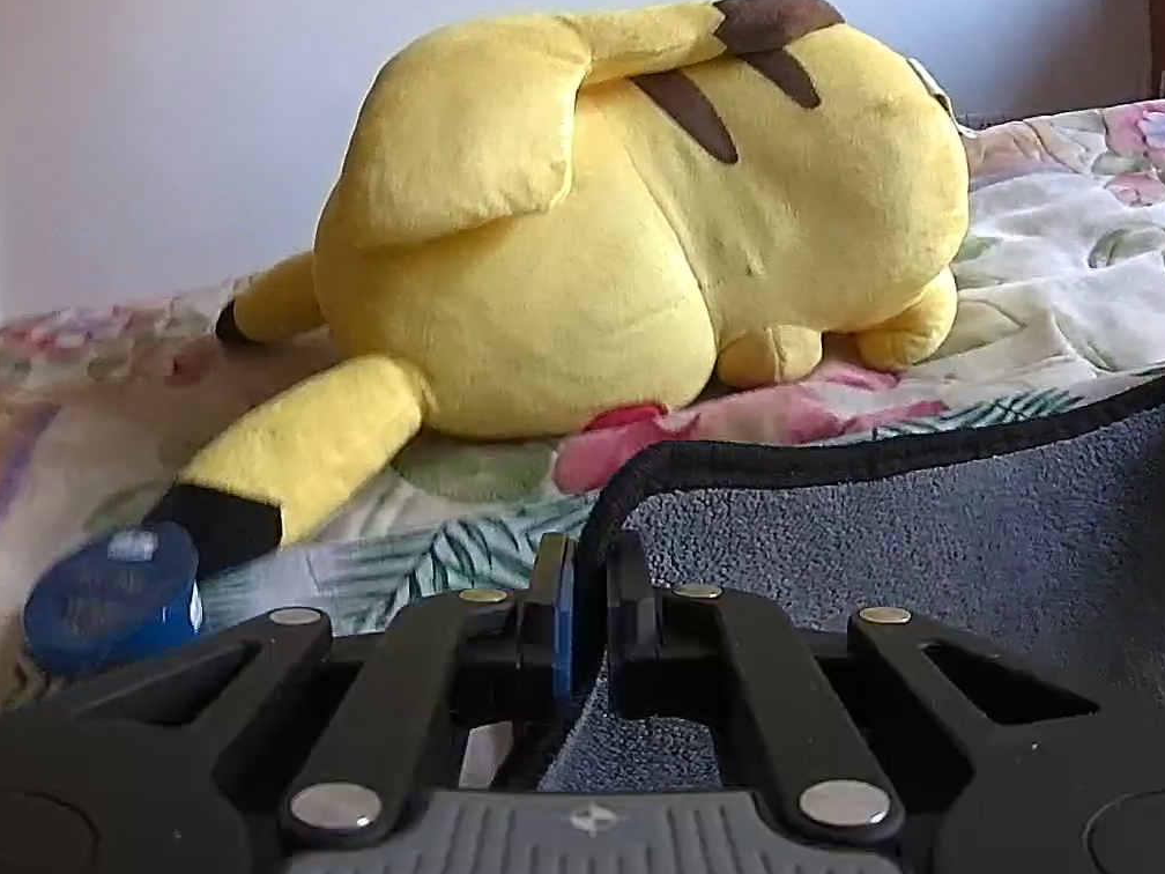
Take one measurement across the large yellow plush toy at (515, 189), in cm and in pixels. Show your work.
Actual size ≈ 20.8 cm
Edge pixels: (466, 23), (585, 424)
Apparent size = √((585 − 466)² + (424 − 23)²) = 418 px
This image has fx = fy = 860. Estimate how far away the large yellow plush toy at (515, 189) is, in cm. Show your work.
Distance from the camera = focal length × actual size ÷ apparent size = 860 × 20.8 ÷ 418 = 42.8 cm
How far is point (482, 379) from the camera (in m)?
0.399
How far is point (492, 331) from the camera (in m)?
0.395
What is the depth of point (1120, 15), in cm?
136.1
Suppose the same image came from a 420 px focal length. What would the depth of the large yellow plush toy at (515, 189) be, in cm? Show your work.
Distance from the camera = focal length × actual size ÷ apparent size = 420 × 20.8 ÷ 418 = 20.9 cm
